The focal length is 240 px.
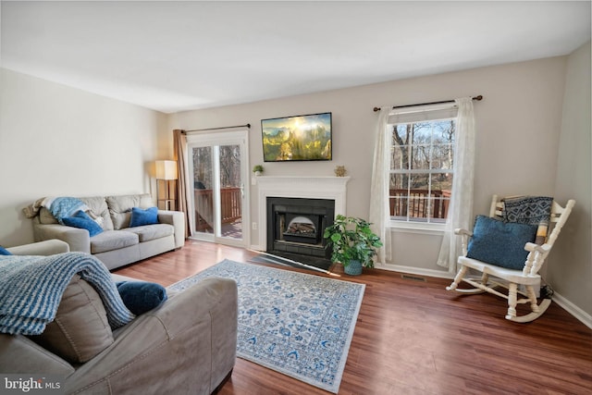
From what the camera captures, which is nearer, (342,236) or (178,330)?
(178,330)

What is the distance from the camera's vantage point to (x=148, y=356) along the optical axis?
2.92 feet

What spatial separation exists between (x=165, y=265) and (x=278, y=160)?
214cm

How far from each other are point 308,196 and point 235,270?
142 cm

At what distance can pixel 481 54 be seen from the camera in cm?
233

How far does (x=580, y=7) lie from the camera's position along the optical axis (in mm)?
1694

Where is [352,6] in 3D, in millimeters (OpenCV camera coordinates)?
(404, -1354, 1703)

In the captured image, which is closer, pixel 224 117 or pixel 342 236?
pixel 342 236

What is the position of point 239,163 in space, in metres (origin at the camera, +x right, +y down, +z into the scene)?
(-0.96, -0.58, 4.06)

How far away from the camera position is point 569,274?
223 centimetres

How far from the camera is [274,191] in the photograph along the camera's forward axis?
372cm

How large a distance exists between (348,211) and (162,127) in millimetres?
3762

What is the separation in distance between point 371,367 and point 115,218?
12.4 ft

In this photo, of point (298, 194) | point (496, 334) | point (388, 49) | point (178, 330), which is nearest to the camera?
point (178, 330)

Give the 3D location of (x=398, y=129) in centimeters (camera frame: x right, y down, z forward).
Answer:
(129, -86, 302)

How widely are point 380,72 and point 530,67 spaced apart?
4.77ft

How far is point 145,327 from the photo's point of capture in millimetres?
944

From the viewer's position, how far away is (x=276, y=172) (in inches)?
147

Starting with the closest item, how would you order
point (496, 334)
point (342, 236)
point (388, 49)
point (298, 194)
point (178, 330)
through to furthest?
point (178, 330)
point (496, 334)
point (388, 49)
point (342, 236)
point (298, 194)

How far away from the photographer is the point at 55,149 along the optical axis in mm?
3135

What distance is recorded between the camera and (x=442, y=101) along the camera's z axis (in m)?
2.73

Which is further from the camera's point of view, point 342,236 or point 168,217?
point 168,217

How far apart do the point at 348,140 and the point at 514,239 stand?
2.03m
